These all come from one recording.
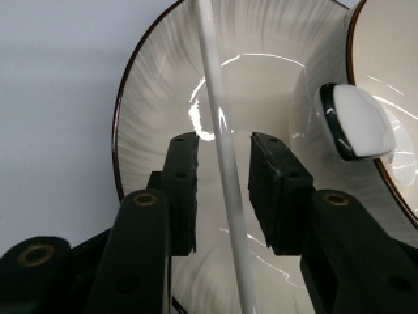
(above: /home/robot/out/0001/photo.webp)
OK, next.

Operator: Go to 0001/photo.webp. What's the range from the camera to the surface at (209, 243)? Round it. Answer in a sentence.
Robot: From the lens, the surface at (209, 243) is about 12 centimetres away.
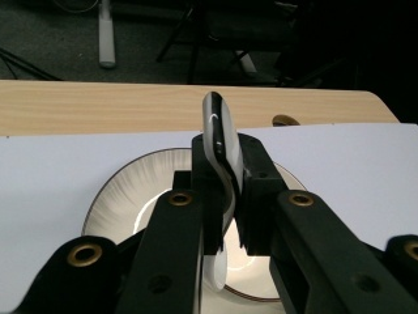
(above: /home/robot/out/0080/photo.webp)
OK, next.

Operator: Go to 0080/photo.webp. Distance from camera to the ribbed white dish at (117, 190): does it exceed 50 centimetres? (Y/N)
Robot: N.
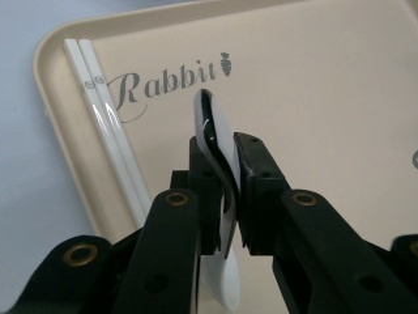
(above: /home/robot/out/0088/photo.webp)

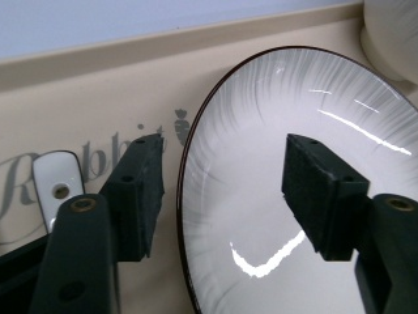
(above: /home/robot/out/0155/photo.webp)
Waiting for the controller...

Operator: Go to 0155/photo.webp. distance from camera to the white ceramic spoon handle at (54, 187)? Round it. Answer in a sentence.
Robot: Relative to the camera, the white ceramic spoon handle at (54, 187) sits at a depth of 11 centimetres.
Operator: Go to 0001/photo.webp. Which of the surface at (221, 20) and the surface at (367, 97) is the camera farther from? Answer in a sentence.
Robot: Between the surface at (221, 20) and the surface at (367, 97), the more distant from the lens is the surface at (221, 20).
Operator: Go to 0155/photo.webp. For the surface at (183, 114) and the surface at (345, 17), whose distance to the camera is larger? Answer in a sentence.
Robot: Of the surface at (183, 114) and the surface at (345, 17), the one sitting further away is the surface at (345, 17).
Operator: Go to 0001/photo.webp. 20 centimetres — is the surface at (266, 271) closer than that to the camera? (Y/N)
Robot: Y.
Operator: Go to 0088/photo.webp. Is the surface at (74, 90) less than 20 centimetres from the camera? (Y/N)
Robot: Y.
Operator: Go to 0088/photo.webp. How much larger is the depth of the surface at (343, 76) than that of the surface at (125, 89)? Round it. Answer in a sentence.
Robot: The front-to-back separation from the surface at (125, 89) back to the surface at (343, 76) is 7 centimetres.
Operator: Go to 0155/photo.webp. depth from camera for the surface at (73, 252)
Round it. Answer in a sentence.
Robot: The distance between the lens and the surface at (73, 252) is 6 centimetres.
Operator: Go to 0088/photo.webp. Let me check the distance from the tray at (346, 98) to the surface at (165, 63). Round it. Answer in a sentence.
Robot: The distance of the tray at (346, 98) from the surface at (165, 63) is about 16 centimetres.
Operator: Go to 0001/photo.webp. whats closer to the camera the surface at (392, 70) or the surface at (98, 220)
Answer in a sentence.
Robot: Of the surface at (392, 70) and the surface at (98, 220), the one in front from the camera's view is the surface at (98, 220).
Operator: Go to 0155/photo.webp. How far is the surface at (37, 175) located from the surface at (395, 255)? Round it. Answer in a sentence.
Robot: Measured in 3D, the distance from the surface at (37, 175) to the surface at (395, 255) is 12 centimetres.
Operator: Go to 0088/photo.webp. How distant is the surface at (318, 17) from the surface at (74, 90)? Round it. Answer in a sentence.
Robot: The surface at (74, 90) and the surface at (318, 17) sit about 22 centimetres from each other.
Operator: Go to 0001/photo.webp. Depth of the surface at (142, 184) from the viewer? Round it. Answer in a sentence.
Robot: The camera sees the surface at (142, 184) at a depth of 11 centimetres.
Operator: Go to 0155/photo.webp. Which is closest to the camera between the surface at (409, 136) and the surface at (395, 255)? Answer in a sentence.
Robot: The surface at (409, 136) and the surface at (395, 255) differ in depth, and the closer of them is the surface at (395, 255).
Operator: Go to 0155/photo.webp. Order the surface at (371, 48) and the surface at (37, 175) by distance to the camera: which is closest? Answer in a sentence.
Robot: Depth-wise, of the surface at (371, 48) and the surface at (37, 175), the nearer is the surface at (37, 175).
